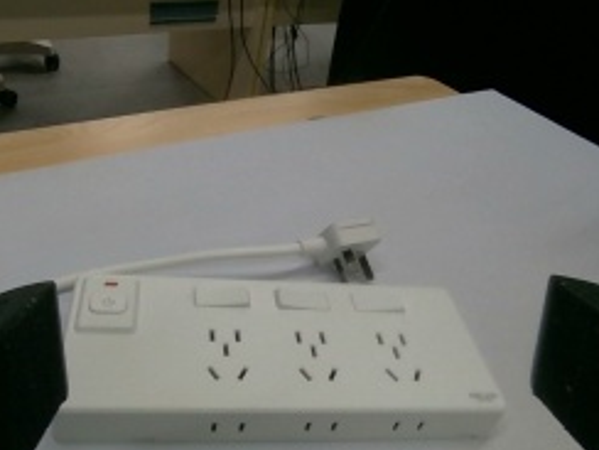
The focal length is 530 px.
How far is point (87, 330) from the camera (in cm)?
25.5
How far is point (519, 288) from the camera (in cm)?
36.9
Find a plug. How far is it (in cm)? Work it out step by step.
Position in the image: (349, 239)
Edge pixels: (305, 250), (367, 250)
Span in pixels = 367 - 305 = 62 px
True span ≈ 4.1 cm
Depth = focal length · true span / span in pixels = 530 · 4.1 / 62 = 35.0 cm
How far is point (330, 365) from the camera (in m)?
0.261
